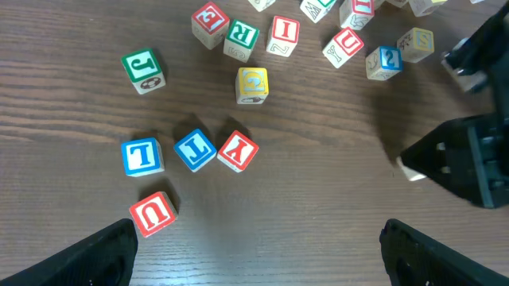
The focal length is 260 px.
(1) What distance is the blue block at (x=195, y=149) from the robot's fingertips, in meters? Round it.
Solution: 0.16
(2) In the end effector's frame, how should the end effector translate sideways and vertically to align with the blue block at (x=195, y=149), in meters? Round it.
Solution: 0.06 to the left, then 0.04 down
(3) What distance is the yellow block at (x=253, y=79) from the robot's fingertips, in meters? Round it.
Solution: 0.20
